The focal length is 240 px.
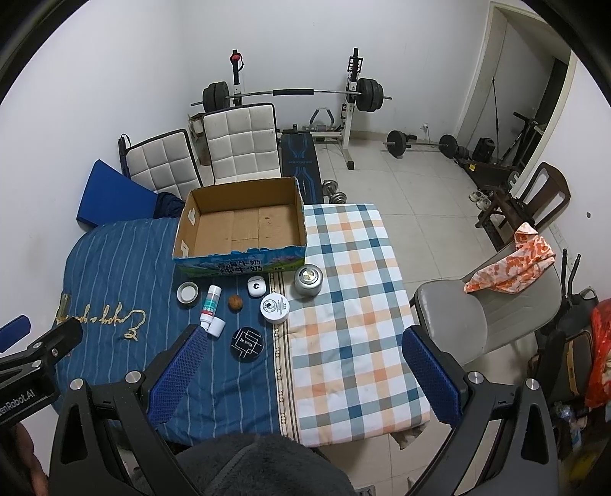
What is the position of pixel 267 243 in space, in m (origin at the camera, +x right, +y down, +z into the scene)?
(-0.097, -0.041, 0.635)

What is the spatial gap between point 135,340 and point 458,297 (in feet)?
3.823

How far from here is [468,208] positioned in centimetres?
176.1

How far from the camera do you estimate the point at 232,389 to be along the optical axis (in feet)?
1.412

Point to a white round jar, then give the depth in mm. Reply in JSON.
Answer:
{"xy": [275, 307], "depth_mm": 511}

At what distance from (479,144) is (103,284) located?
3.547 m

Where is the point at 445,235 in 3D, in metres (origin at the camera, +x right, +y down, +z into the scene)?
(1.090, -0.175, 1.569)

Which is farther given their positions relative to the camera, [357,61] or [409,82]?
[409,82]

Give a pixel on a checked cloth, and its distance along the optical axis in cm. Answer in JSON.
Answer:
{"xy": [344, 305], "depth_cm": 54.5}

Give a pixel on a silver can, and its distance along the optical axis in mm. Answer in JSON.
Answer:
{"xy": [307, 281], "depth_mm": 535}

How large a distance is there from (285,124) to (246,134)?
111.2cm

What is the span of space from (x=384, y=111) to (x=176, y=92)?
192.7cm

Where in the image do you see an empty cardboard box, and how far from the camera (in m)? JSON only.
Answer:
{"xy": [244, 229], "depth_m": 0.659}

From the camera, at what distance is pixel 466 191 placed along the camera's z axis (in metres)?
1.897

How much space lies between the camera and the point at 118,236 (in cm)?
61.9

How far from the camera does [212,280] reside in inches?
22.53

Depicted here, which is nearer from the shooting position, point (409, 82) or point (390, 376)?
point (390, 376)

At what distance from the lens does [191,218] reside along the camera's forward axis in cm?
61.2

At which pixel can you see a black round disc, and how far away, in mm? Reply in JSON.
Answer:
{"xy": [247, 342], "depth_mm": 472}

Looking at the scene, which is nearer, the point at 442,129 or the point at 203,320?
the point at 203,320

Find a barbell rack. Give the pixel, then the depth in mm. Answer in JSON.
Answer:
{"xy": [294, 93], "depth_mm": 1482}

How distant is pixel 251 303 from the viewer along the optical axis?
54.7cm

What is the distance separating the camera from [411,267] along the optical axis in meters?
1.410
